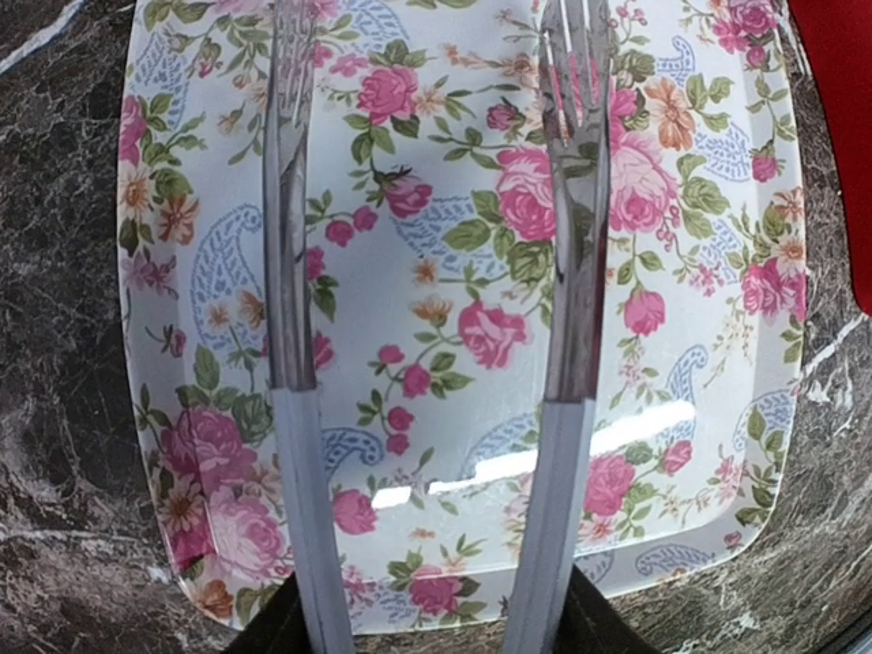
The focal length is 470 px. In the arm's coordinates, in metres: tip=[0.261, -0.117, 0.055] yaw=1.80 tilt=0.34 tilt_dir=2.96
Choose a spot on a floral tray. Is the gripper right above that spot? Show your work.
Floral tray: at (431, 217)
Going straight down, the gripper lands at: (415, 497)
Offset right in the image: about 0.005 m
Offset up in the image: about 0.080 m
Image right, in the arm's axes = (cos(yaw), sin(yaw)) = (cos(1.80), sin(1.80)) = (-0.227, 0.974)
Image up, in the arm's axes = (-sin(yaw), cos(yaw)) = (-0.974, -0.227)
Move = offset right * image right + offset up * image up = 0.005 * (-0.227, 0.974) + 0.080 * (-0.974, -0.227) = (-0.079, -0.013) m
New position = tip + move = (0.261, -0.117) + (-0.079, -0.013) = (0.182, -0.130) m
Length of the move = sqrt((-0.079)^2 + (-0.013)^2) = 0.080 m
Lined up (within 0.02 m)? 0.080 >= 0.02, so no
